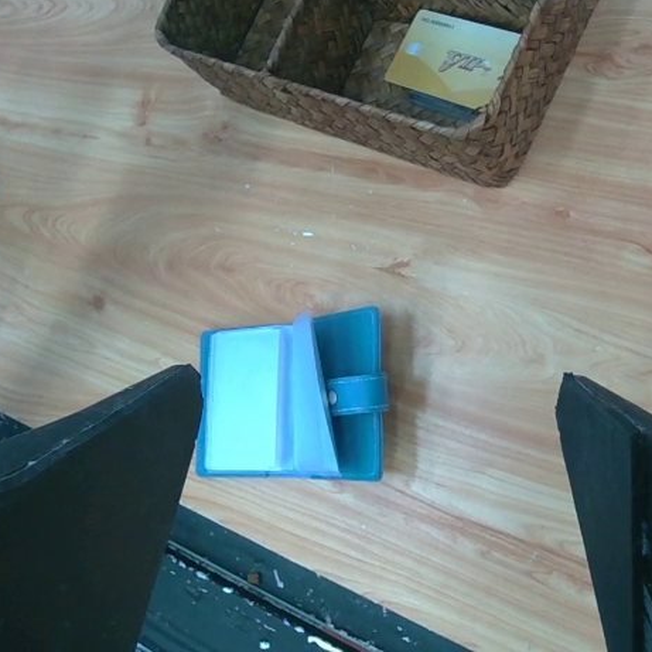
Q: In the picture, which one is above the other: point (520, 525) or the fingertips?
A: The fingertips.
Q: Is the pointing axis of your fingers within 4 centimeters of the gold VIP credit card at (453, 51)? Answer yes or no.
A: No.
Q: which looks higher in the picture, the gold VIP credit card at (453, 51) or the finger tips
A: The gold VIP credit card at (453, 51).
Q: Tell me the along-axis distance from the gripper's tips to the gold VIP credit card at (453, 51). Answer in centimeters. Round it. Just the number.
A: 29
